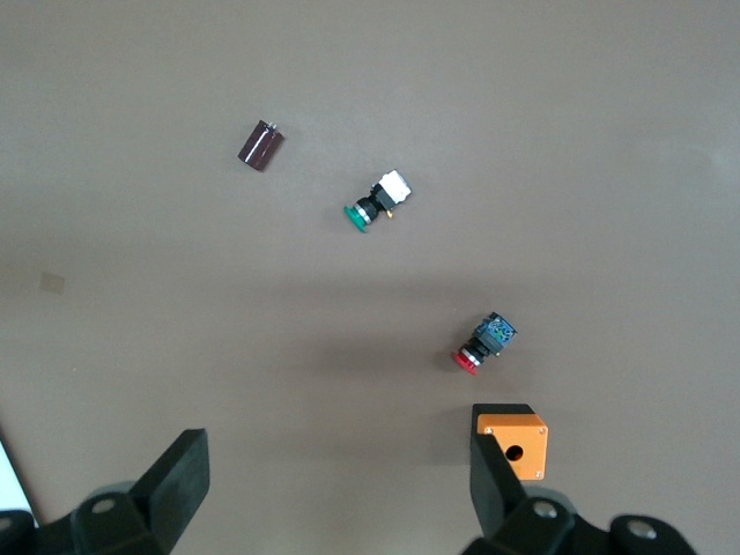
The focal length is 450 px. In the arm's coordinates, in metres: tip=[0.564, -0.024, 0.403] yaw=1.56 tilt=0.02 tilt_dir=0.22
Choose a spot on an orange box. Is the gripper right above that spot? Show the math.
Orange box: pixel (516, 437)
Going straight down, the gripper lands at: (360, 284)
Offset right in the picture ≈ 0.186 m
Offset up in the picture ≈ -0.182 m
Picture right, in the arm's axes = (cos(yaw), sin(yaw)) = (cos(1.56), sin(1.56)) = (0.011, 1.000)
Picture up, in the arm's axes = (-sin(yaw), cos(yaw)) = (-1.000, 0.011)
Move = offset right × picture right + offset up × picture up = 0.186 × (0.011, 1.000) + (-0.182) × (-1.000, 0.011) = (0.184, 0.184) m
Goal = tip + move = (0.564, -0.024) + (0.184, 0.184) = (0.748, 0.160) m
Distance to move = √(0.184² + 0.184²) = 0.260 m
Lined up (within 0.02 m)? 0.260 ≥ 0.02, so no
